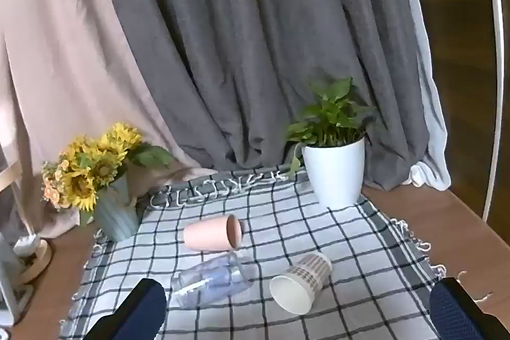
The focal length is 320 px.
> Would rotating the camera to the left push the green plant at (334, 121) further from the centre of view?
yes
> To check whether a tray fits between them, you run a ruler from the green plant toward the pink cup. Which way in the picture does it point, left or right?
left
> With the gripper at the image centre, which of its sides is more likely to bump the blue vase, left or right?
left
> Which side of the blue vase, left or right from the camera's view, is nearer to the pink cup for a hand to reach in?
right
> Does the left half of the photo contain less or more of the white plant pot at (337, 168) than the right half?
less
